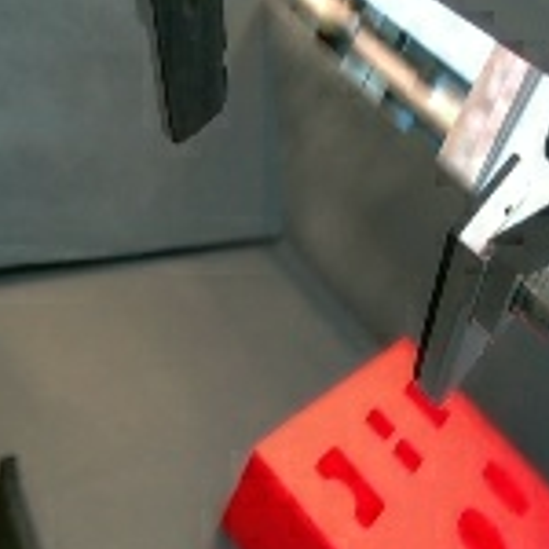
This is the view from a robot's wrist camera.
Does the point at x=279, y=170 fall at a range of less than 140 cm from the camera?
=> Yep.
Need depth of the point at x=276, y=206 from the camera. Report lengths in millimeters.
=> 633 mm.
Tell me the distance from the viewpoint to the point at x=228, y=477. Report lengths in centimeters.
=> 36.6 cm.
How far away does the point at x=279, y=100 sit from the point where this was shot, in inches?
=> 25.5 in.
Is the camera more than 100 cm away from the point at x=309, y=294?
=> Nope.
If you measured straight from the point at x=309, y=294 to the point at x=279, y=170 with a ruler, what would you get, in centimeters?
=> 12.1 cm.
